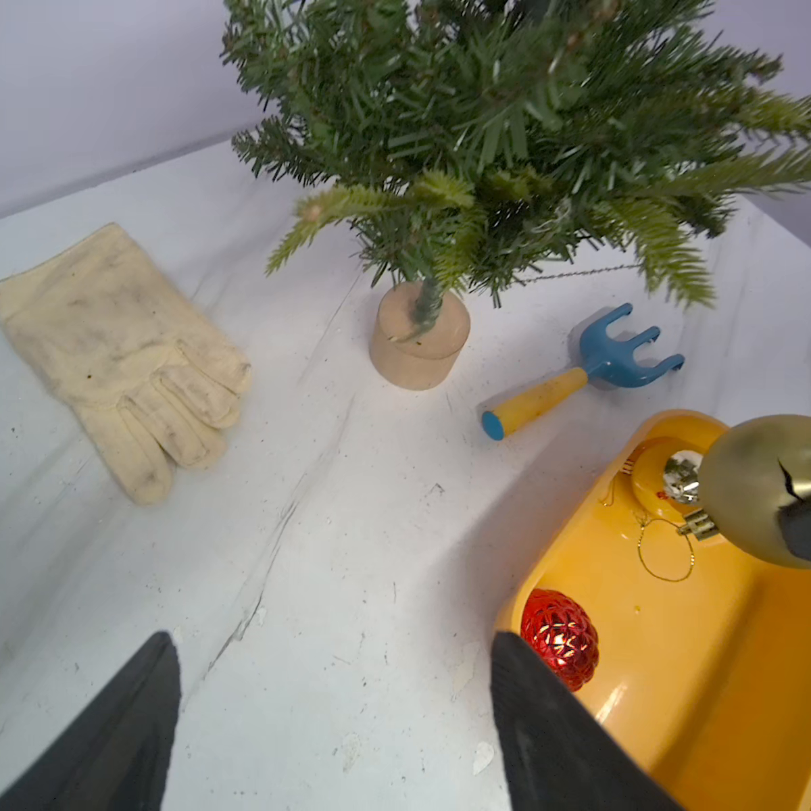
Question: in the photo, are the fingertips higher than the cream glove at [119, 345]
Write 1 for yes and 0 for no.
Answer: 0

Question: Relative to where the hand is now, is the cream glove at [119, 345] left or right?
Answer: Left

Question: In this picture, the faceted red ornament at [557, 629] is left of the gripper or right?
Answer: Right

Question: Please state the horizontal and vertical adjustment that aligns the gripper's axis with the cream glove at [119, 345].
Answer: 19.0 cm left; 4.9 cm down

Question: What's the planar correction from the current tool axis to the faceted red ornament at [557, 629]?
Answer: 13.1 cm right; 15.5 cm down

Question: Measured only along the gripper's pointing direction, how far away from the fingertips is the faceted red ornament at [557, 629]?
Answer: About 12.6 cm

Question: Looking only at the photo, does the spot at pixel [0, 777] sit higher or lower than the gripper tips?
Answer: Lower

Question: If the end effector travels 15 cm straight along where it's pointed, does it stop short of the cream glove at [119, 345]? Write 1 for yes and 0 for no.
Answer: 1

